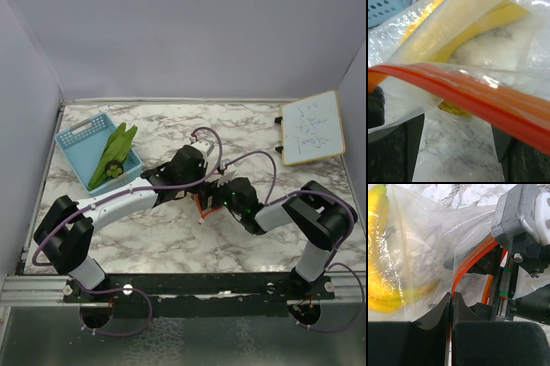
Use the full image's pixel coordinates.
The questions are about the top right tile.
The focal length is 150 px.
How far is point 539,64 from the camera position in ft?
0.537

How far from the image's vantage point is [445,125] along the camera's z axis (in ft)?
0.601

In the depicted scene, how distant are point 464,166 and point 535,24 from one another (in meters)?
0.188

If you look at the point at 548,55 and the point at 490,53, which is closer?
the point at 548,55

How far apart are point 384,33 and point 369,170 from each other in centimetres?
28.9

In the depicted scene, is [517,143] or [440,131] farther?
[440,131]

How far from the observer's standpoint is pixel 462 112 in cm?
17.6

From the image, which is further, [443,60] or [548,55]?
[443,60]

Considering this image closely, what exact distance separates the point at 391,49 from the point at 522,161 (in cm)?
26.8

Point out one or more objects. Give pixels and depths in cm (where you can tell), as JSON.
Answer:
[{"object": "banana", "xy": [501, 17], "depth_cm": 19.2}, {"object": "zip strip", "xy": [493, 98]}, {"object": "bag", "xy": [543, 57], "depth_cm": 16.5}]

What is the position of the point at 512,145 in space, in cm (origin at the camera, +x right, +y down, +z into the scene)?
(3.1, 3.1, 8.4)

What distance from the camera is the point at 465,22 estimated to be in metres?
0.190

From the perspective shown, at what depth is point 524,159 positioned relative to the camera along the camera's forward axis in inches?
2.68

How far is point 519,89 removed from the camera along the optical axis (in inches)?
6.44

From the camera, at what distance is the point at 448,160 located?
168 mm

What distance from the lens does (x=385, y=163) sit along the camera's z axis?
7.4cm

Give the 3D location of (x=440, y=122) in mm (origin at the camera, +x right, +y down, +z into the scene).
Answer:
(-23, 39, 187)

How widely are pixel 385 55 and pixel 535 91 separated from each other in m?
0.247
